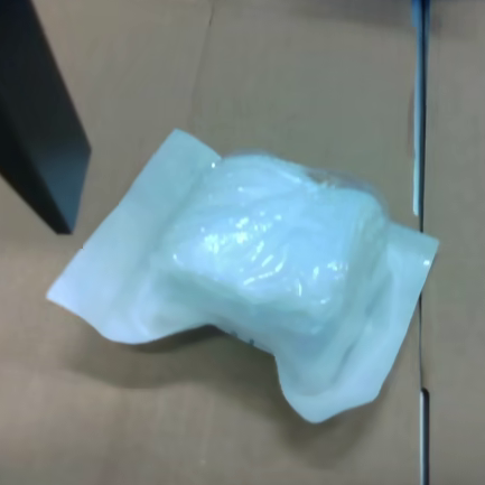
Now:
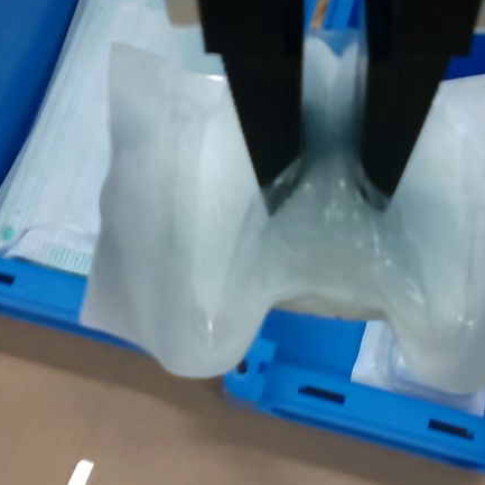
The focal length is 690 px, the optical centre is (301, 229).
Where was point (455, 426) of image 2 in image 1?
out of view
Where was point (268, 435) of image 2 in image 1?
out of view
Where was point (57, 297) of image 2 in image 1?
out of view
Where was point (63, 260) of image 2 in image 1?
out of view
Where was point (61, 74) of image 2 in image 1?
out of view
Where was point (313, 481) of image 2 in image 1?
out of view
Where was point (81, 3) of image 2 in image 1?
out of view
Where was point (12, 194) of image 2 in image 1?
out of view
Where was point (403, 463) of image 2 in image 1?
out of view
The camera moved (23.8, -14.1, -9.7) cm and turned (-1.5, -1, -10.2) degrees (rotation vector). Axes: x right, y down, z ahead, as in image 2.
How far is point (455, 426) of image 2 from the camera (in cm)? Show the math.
In image 1: out of view, so can't triangulate
Estimated depth ≈ 30.0 cm
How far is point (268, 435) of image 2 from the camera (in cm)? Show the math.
In image 1: out of view, so can't triangulate
Estimated depth ≈ 35.4 cm
